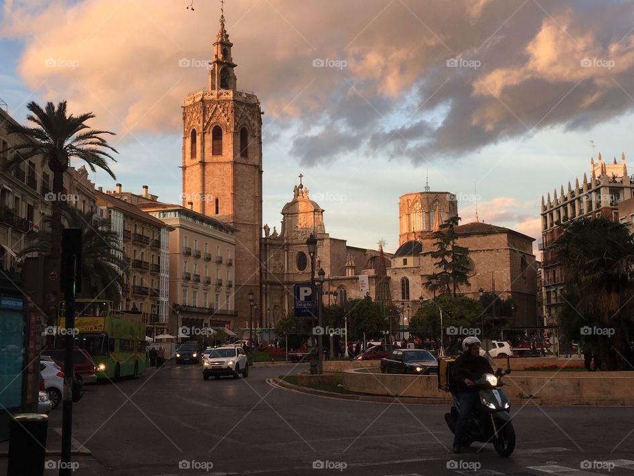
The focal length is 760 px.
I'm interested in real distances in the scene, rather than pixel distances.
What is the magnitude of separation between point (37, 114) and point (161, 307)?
4712 cm

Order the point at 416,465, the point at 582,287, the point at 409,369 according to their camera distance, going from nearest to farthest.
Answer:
the point at 416,465, the point at 582,287, the point at 409,369

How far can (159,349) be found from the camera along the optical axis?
2229 inches

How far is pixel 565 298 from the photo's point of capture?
86.8 ft

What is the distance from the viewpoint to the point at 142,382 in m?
30.6

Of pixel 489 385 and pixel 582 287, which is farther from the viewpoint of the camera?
pixel 582 287

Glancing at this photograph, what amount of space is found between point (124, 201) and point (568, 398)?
62.3 metres

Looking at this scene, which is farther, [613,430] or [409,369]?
[409,369]

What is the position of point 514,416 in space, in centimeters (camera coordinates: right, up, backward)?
(387, -351, -1483)

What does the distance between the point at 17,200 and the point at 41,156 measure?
462 cm

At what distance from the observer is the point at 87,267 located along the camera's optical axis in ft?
128

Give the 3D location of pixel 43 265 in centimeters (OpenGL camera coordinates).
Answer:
(-342, -34, -943)

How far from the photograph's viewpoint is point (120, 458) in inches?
412

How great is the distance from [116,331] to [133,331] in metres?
3.72

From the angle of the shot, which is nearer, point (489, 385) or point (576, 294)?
point (489, 385)

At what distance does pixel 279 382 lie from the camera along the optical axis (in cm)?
2840

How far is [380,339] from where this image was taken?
3009 inches

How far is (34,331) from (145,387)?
584 inches

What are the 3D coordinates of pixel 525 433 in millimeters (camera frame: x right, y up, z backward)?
(3355, -3150, -12180)

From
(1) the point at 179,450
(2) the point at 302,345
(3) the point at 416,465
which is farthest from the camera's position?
(2) the point at 302,345

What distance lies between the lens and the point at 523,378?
17.8 m

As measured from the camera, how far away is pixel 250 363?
49.6m

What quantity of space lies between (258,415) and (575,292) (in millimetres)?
14074
